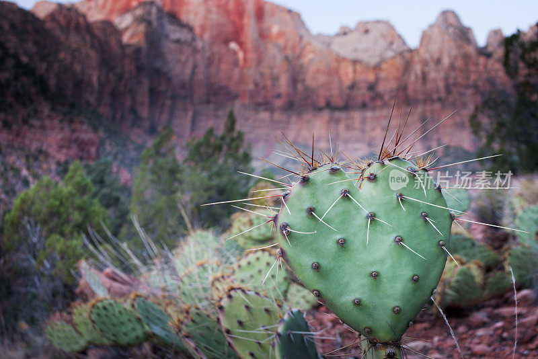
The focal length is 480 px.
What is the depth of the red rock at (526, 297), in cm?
84.8
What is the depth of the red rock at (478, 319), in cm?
78.1
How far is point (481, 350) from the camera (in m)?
0.616
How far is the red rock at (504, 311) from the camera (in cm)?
79.3
